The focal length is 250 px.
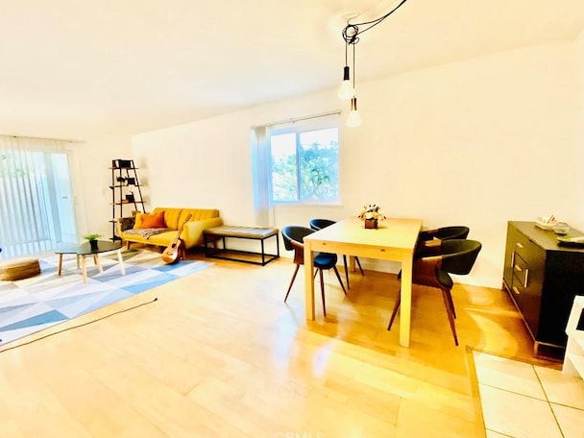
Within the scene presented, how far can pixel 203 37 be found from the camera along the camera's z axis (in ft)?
6.83

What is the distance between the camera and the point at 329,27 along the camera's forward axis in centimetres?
202

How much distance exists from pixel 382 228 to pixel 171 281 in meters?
2.72

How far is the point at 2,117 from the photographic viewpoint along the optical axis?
374 cm

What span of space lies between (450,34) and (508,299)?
260 cm

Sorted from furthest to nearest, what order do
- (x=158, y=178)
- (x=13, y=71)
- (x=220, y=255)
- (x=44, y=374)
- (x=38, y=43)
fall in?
(x=158, y=178) → (x=220, y=255) → (x=13, y=71) → (x=38, y=43) → (x=44, y=374)

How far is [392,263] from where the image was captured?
3.31m

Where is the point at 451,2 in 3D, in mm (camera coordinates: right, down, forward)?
(1144, -1550, 1768)

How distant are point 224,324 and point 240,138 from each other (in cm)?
314

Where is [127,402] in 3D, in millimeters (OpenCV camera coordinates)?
(-954, 1065, 1459)

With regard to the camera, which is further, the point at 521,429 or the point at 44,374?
the point at 44,374

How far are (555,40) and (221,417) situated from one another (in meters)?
4.03

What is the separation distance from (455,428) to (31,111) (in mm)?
5821

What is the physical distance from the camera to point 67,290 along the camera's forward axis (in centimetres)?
306

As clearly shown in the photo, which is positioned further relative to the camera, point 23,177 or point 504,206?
point 23,177

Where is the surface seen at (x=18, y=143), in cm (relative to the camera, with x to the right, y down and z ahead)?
(-514, -142, 466)

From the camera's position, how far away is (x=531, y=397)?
144cm

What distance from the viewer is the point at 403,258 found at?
6.02ft

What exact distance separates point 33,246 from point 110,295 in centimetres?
357

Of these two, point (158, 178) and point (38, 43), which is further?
point (158, 178)

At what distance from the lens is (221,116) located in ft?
14.7

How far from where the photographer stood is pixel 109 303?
8.87ft

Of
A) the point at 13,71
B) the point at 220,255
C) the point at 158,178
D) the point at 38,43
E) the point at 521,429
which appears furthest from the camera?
the point at 158,178
